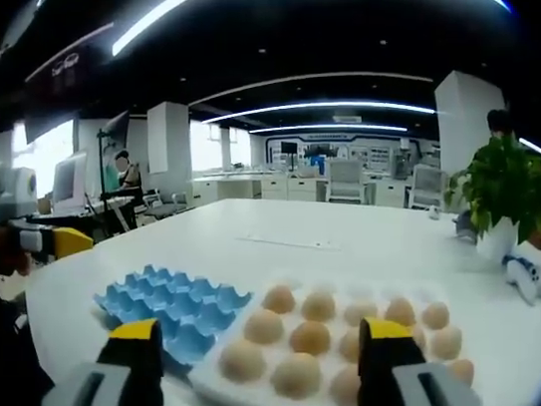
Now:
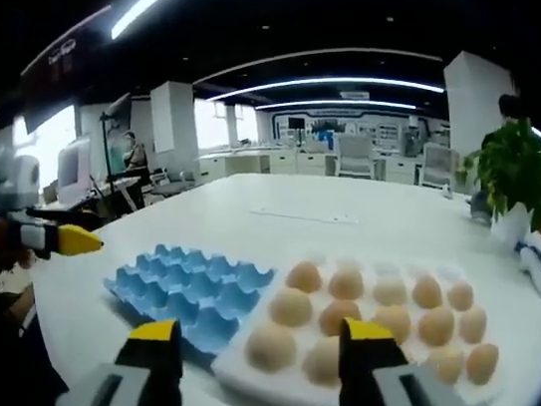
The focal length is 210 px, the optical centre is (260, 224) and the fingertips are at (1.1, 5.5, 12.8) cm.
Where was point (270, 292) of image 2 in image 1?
[246, 313]
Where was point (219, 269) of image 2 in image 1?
[201, 291]
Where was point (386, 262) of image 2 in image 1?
[360, 286]
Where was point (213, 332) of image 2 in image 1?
[192, 347]
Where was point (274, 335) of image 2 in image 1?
[247, 351]
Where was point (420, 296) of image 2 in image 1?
[393, 317]
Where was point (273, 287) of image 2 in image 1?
[249, 308]
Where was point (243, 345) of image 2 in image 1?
[218, 359]
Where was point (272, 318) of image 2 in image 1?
[245, 336]
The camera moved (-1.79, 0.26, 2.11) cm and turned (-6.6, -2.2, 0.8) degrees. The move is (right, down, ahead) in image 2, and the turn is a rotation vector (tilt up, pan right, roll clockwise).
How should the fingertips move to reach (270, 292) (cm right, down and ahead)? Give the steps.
Same point in image 1: (246, 313)
Lens distortion: too large to triangulate
Depth ≈ 22.8 cm
Right of the camera ≈ 1.1 cm
Down from the camera ≈ 7.7 cm
From the fingertips = (right, down, depth) - fingertips = (1.1, 7.7, 22.8) - (1.1, 5.5, 12.8) = (0.0, 2.2, 10.0) cm
Between the fingers? no
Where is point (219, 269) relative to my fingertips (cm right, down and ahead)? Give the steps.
Same point in image 1: (201, 291)
Lens distortion: small
Corrected for the turn = (201, 291) rotated by (6.6, 2.2, -0.8) degrees = (212, 265)
Parallax in x = 212 - 219 = -7 px, too small to triangulate
Depth ≈ 29.9 cm
Right of the camera ≈ -6.1 cm
Down from the camera ≈ 6.6 cm
From the fingertips = (right, down, depth) - fingertips = (-6.1, 6.6, 29.9) - (1.1, 5.5, 12.8) = (-7.2, 1.1, 17.1) cm
Between the fingers? no
